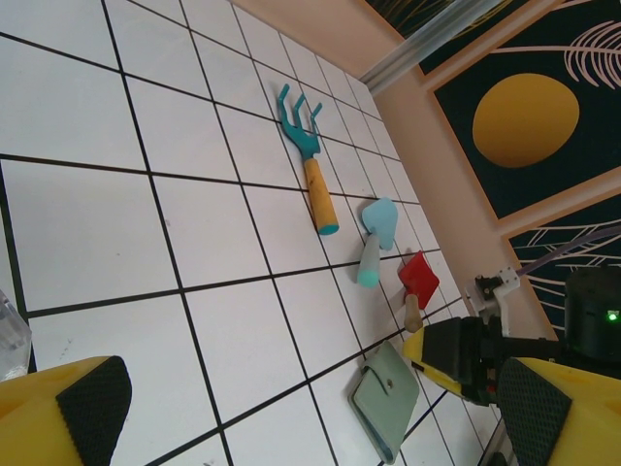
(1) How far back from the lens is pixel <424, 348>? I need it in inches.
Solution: 15.2
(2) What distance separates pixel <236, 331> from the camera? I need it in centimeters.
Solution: 30.6
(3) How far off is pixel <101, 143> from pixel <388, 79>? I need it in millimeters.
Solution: 740
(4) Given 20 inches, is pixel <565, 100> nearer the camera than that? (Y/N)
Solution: N
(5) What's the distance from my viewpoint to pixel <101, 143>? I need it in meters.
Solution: 0.286
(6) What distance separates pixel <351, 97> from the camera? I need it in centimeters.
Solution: 74.8
